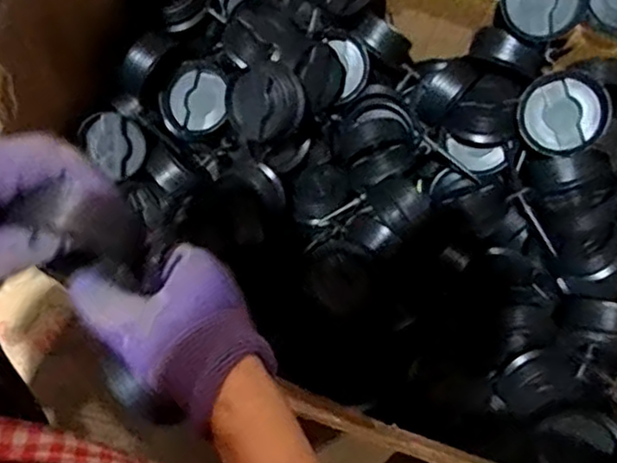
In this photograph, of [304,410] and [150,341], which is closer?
[150,341]

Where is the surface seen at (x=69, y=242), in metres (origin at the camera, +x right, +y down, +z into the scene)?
(-0.116, 0.005, 0.310)

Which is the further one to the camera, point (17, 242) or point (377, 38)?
point (377, 38)

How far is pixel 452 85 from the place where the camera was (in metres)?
0.63

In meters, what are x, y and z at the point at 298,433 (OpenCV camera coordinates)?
(-0.005, 0.098, 0.314)

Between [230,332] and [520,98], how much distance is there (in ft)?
1.33

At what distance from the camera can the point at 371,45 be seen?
67.9cm

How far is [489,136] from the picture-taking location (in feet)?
2.06

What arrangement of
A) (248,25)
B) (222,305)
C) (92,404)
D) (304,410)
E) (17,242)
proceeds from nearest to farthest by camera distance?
(17,242) < (222,305) < (304,410) < (248,25) < (92,404)

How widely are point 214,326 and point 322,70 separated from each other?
14.84 inches

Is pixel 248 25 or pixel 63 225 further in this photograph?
pixel 248 25

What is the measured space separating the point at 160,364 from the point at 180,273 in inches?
1.99

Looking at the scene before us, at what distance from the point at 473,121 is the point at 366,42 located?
14.3cm

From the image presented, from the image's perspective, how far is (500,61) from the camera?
61.5 centimetres

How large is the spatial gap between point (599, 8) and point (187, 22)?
391mm

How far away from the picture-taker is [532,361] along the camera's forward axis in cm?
61.5

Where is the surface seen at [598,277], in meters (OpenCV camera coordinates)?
(0.273, 0.043, 0.619)

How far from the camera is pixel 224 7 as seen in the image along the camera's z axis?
27.77 inches

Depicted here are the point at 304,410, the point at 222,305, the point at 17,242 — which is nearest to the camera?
the point at 17,242

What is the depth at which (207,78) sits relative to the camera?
0.69 metres

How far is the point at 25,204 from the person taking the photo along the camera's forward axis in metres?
0.31

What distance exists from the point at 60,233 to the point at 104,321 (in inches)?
2.19

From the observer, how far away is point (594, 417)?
58.2 centimetres
